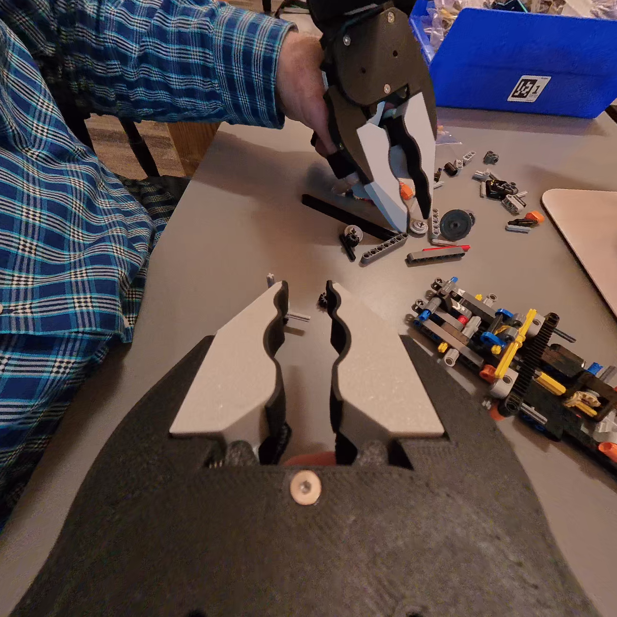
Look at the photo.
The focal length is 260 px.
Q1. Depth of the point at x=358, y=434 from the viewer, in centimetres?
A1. 7.1

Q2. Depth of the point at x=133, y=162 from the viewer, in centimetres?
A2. 144.7

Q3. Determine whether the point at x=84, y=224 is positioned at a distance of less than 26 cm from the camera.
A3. yes

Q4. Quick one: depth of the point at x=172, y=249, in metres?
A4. 0.235

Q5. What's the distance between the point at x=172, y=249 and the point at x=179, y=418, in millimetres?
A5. 208

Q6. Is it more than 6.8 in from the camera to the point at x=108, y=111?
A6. yes

